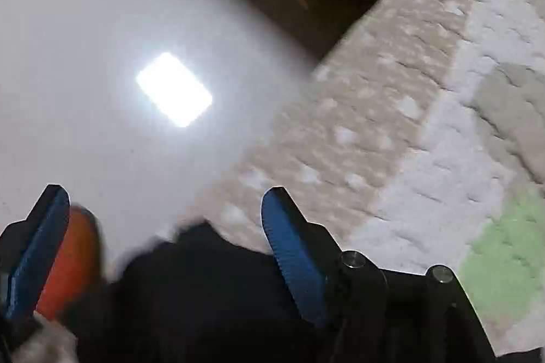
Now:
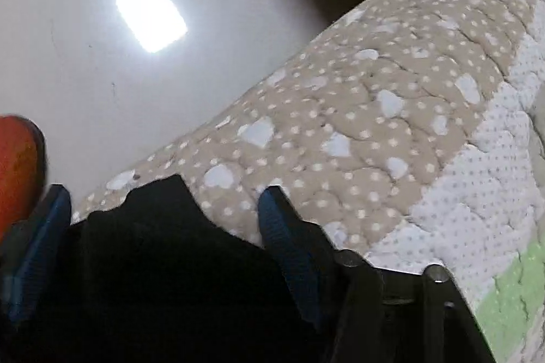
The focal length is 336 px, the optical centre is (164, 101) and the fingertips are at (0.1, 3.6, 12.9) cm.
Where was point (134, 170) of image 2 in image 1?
[172, 222]
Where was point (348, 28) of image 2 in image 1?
[316, 85]
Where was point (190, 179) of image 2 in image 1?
[210, 218]
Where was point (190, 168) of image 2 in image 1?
[210, 211]
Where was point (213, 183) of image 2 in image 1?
[227, 218]
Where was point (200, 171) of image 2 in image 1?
[217, 211]
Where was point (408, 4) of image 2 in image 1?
[359, 52]
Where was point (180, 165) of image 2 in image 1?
[203, 210]
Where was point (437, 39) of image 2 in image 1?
[379, 76]
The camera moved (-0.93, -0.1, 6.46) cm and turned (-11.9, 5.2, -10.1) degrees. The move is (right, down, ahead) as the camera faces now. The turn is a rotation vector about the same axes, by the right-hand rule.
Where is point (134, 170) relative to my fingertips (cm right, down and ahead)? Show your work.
In image 1: (172, 222)
Lens distortion: too large to triangulate
Depth ≈ 16.3 cm
Right of the camera = (x − centre x) × depth ÷ focal length = (134 − 164) × 16.3 ÷ 336 = -1.5 cm
Down from the camera = (y − centre y) × depth ÷ focal length = (170 − 101) × 16.3 ÷ 336 = 3.3 cm
Offset = (right, down, depth) − fingertips = (-1.5, 3.3, 16.3) − (0.1, 3.6, 12.9) = (-1.6, -0.3, 3.4) cm
Between the fingers? no
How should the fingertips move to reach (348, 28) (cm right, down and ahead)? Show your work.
In image 1: (316, 85)
Lens distortion: too large to triangulate
Depth ≈ 16.5 cm
Right of the camera ≈ 10.3 cm
Down from the camera ≈ -4.1 cm
Offset = (right, down, depth) − fingertips = (10.3, -4.1, 16.5) − (0.1, 3.6, 12.9) = (10.2, -7.7, 3.6) cm
Between the fingers? no
